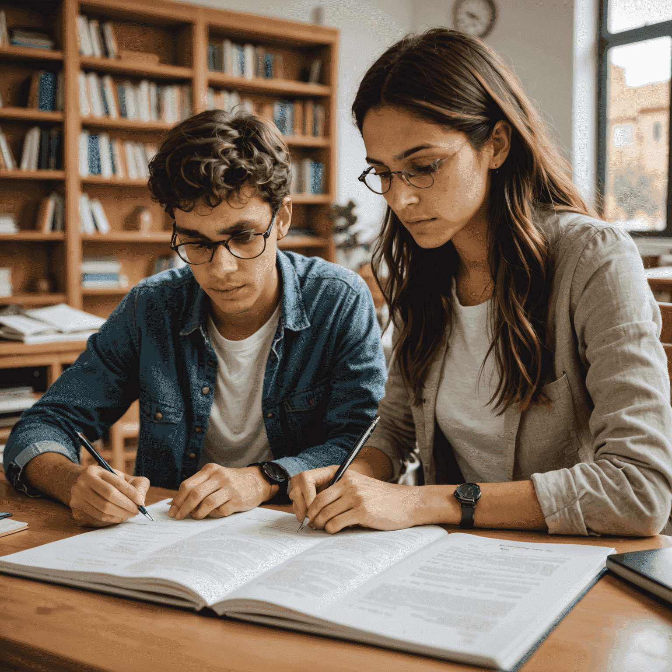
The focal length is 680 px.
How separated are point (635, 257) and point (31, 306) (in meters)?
3.86

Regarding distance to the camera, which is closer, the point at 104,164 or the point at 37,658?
the point at 37,658

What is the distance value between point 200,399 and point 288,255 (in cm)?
39

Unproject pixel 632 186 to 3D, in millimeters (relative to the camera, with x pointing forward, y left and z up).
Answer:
(4594, -2000, 1007)

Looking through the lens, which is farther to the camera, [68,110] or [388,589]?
[68,110]

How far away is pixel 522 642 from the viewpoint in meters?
0.59

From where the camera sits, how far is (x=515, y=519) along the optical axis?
2.97 feet

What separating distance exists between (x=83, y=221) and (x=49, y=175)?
315 millimetres

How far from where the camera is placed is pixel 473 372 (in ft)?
3.99

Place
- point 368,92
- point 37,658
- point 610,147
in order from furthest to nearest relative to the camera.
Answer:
point 610,147, point 368,92, point 37,658

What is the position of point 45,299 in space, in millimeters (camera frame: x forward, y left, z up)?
(3969, 1692, 215)

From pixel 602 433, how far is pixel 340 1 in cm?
493

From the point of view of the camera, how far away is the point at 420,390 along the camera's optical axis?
1.25 metres

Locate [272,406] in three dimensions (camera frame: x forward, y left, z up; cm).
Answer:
(138, 13, -14)

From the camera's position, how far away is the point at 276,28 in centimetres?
450

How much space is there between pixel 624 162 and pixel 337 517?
14.6 feet

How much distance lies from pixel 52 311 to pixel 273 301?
67.7 inches

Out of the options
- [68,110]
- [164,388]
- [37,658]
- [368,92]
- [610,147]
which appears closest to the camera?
[37,658]

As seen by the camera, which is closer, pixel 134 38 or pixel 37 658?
pixel 37 658

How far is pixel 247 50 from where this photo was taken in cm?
452

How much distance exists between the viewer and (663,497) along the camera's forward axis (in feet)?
2.88

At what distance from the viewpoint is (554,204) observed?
1156 millimetres

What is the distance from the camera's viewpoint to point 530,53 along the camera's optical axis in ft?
15.5
